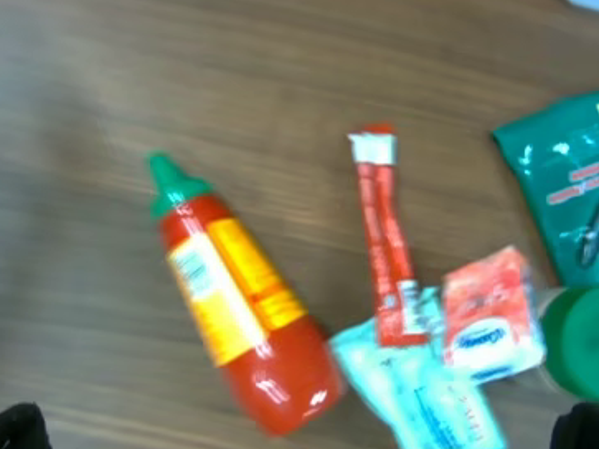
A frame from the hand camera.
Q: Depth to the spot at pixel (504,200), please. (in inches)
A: 15.3
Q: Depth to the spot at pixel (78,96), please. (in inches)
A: 14.3
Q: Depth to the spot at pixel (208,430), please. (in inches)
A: 13.0
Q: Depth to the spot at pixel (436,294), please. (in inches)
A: 14.0
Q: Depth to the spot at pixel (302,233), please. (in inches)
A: 14.3
